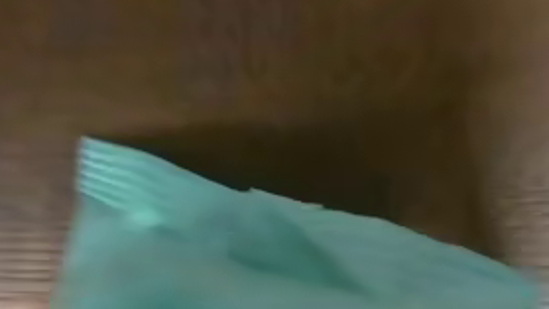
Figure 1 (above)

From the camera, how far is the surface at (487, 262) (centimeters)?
around 10.5 centimeters
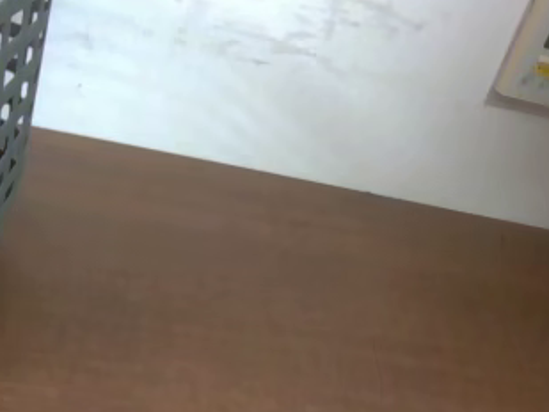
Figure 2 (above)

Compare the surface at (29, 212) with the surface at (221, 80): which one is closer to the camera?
the surface at (29, 212)
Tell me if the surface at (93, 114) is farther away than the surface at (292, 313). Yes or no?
yes
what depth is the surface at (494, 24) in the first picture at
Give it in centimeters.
around 10.0 centimeters
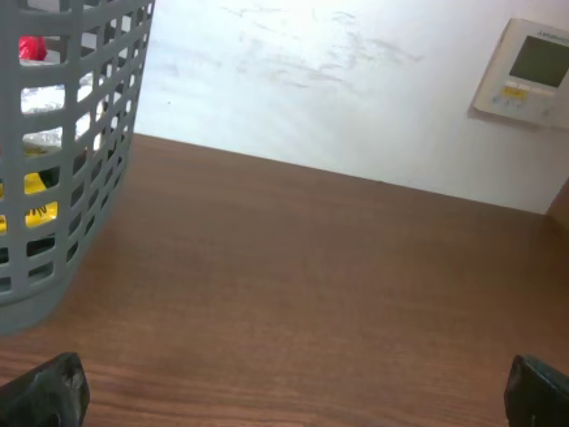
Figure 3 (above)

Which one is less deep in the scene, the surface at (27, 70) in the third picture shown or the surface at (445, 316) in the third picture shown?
the surface at (27, 70) in the third picture shown
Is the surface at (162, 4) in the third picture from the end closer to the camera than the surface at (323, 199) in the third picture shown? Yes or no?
yes
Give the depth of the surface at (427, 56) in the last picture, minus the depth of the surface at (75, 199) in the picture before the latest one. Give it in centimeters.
8.0 centimeters
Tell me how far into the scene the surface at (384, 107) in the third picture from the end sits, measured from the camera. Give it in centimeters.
around 10.5 centimeters
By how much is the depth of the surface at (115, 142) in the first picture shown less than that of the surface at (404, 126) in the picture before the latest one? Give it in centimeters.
51.7 centimeters
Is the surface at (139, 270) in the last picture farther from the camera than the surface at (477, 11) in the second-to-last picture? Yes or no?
no
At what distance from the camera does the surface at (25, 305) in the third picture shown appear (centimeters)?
around 27.3 centimeters
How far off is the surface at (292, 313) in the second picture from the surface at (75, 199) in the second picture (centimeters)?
around 20.8 centimeters
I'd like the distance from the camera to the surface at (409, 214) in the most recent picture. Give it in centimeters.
around 58.1 centimeters
